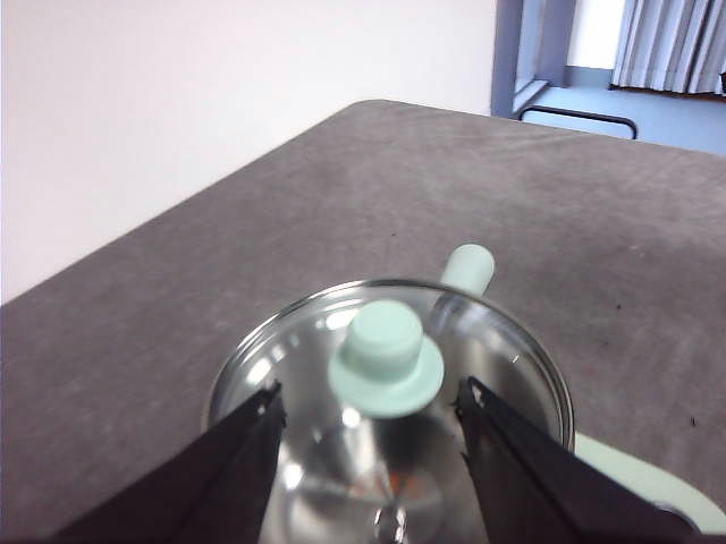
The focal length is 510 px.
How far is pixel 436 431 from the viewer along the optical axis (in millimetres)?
295

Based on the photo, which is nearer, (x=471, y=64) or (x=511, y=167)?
(x=511, y=167)

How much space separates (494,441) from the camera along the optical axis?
93 millimetres

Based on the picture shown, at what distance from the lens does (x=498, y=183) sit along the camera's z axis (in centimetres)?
67.0

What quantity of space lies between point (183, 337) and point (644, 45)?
310.6 cm

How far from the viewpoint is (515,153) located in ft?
2.412

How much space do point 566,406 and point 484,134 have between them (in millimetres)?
636

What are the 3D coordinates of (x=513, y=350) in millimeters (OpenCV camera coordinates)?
(71, 39, 256)

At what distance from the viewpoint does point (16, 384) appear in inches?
17.43

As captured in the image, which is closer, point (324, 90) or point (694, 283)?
point (694, 283)

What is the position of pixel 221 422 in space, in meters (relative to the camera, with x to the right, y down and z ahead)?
(-0.029, 0.029, 0.099)

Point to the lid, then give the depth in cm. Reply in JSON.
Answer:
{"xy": [386, 375], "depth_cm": 20.7}

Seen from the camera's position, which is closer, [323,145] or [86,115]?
[86,115]

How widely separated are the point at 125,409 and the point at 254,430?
370 millimetres

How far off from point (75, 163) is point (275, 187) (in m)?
0.234

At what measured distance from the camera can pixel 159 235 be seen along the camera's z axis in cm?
61.8

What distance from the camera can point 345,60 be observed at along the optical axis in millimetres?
879

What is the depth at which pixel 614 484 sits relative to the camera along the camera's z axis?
77mm
